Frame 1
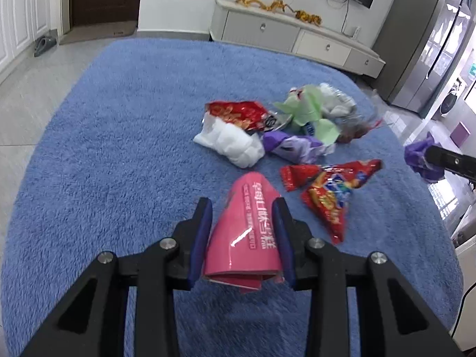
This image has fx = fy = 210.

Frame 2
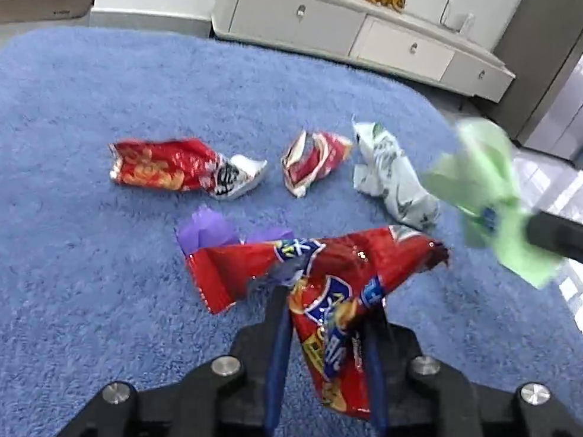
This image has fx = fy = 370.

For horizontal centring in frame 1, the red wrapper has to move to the left.
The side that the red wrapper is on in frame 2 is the left.
